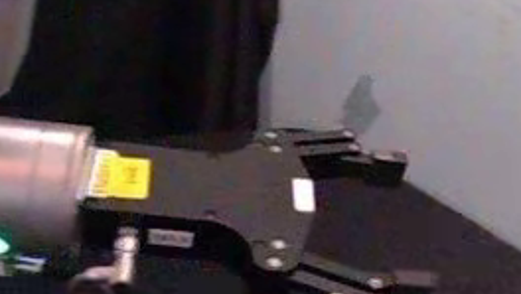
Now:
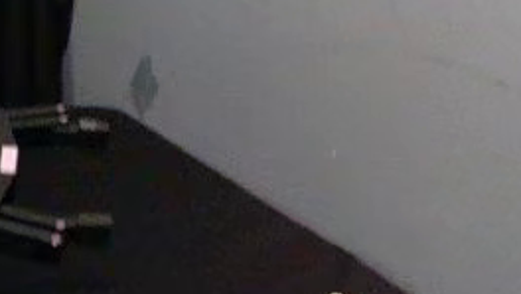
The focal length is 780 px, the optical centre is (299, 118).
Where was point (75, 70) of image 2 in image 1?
[275, 89]
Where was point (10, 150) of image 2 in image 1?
[304, 184]
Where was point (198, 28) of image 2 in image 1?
[436, 46]
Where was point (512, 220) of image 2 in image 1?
out of view
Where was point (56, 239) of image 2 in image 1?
out of view
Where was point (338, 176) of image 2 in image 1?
out of view
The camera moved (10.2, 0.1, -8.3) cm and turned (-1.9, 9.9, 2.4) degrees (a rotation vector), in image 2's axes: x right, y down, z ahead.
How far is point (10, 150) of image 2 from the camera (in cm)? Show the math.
Match in image 1: (304, 184)
Lens distortion: small
With the camera's turn undone = (304, 184) rotated by (1.9, -9.9, -2.4) degrees = (170, 161)
Shift in x = 170 - 10 = 160 px
Pixels from centre = 170 - 299 = -129 px
Depth = (focal length × move right - pixels from centre × move ahead) / shift = (780 × 10.2 - (-129) × (-8.3)) / 160 = (7956 - 1070.7) / 160 = 6885.3 / 160 = 43.0 cm
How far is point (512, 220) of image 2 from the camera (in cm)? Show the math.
Match in image 1: out of view, so can't triangulate
Depth by eye ≈ 51.0 cm
